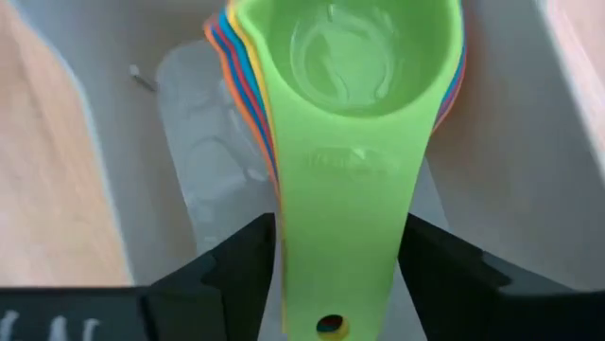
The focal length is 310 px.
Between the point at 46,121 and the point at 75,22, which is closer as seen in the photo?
the point at 75,22

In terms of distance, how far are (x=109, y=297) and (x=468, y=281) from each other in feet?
0.215

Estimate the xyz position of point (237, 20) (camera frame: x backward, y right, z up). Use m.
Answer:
(-0.079, -0.017, 0.039)

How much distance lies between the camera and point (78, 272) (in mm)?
142

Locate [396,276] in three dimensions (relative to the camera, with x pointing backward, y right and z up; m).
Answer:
(-0.151, 0.045, -0.051)

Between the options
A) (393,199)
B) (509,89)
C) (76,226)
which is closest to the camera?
(393,199)

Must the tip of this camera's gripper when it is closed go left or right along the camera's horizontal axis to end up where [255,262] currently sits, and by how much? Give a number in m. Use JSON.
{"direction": "left", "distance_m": 0.023}

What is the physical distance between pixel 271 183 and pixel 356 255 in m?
0.074

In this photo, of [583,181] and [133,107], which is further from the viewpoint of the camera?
[133,107]

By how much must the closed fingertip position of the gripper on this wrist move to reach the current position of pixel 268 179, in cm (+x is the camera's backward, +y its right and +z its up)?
(-4.1, -2.8, 1.5)

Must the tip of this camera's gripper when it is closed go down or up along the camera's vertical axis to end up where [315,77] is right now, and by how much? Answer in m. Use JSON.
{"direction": "up", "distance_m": 0.046}

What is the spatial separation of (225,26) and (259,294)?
2.93 inches

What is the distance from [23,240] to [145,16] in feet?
0.388

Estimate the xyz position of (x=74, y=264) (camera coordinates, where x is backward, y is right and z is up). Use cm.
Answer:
(-14.2, -10.8, -4.3)

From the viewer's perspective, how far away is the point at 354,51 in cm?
9.1

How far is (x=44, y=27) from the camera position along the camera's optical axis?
3.32 inches

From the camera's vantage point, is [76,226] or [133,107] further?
[76,226]

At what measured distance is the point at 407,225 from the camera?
0.093 m

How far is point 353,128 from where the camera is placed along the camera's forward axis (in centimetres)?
7.6

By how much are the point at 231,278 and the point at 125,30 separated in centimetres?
10.3

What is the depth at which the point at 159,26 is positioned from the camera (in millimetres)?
129

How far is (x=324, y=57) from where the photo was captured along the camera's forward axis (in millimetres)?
90

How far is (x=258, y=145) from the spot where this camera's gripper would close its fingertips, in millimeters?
62

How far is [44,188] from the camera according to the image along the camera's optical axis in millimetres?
144

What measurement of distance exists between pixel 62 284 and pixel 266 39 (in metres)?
0.147

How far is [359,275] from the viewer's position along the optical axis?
87 mm

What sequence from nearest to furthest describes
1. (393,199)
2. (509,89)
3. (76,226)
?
(393,199), (509,89), (76,226)
